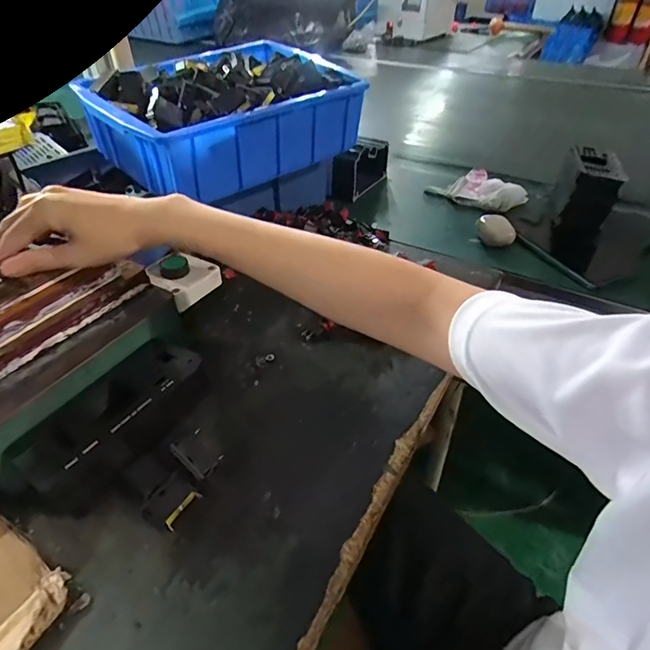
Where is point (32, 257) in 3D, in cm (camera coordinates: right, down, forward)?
(-21.9, -5.1, 33.5)

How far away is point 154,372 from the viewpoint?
0.374 metres

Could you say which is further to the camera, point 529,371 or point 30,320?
point 30,320

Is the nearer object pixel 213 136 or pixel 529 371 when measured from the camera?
pixel 529 371

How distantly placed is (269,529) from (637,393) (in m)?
0.239

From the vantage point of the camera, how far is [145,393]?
356 millimetres

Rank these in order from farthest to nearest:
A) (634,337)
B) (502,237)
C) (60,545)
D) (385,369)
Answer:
(502,237), (385,369), (60,545), (634,337)

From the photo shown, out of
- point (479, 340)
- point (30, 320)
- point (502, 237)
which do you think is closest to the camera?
point (479, 340)

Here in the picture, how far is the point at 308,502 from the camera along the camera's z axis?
33.0 cm

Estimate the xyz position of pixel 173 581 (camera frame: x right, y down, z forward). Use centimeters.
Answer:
(-9.9, 16.6, 29.2)

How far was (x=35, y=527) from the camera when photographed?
0.321 metres

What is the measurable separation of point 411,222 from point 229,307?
0.299 m

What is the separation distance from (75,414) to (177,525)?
4.60 inches

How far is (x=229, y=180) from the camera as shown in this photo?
0.484 m

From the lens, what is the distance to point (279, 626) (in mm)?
270

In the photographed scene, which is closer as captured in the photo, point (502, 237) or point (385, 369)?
point (385, 369)

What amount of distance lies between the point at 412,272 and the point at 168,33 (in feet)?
5.597

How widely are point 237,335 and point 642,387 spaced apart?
355 mm

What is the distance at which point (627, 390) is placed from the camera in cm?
21.0

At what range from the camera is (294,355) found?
445mm

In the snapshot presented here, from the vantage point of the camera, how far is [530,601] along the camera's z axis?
0.466 metres

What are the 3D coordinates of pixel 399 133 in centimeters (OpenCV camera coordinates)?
(24.6, -63.1, 147.8)

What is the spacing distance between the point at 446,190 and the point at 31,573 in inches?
26.38
